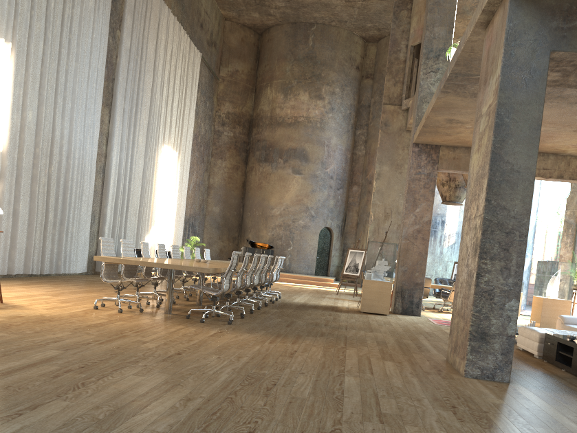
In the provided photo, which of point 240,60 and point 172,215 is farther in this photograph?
point 240,60

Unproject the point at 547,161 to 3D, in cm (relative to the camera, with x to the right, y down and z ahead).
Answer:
(563, -118, 1354)

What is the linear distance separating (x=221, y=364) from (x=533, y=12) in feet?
14.8

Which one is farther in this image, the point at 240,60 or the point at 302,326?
the point at 240,60

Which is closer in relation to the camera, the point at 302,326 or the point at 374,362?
the point at 374,362

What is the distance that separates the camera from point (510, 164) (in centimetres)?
609

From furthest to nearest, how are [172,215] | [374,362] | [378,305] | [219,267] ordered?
[172,215], [378,305], [219,267], [374,362]

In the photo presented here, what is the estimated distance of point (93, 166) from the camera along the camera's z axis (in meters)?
15.6

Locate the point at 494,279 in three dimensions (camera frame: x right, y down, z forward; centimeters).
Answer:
(203, 63, 601)

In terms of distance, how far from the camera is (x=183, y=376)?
4.55m

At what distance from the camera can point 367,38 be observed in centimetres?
2940

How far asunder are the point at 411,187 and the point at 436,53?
2982mm

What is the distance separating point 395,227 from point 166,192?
814cm

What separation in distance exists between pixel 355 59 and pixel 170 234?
12739 millimetres

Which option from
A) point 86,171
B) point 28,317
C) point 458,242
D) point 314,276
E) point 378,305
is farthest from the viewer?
point 458,242

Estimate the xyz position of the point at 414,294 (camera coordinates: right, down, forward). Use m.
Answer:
(2.83, 1.76, 13.60)

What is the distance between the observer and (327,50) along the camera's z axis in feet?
92.3

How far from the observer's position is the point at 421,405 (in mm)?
4450

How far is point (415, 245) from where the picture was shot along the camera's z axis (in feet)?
44.9

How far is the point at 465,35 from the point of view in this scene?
7.73 m

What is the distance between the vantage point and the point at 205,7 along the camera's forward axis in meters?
25.3

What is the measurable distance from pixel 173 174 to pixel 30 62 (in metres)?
10.3

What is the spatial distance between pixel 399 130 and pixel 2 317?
1633 cm
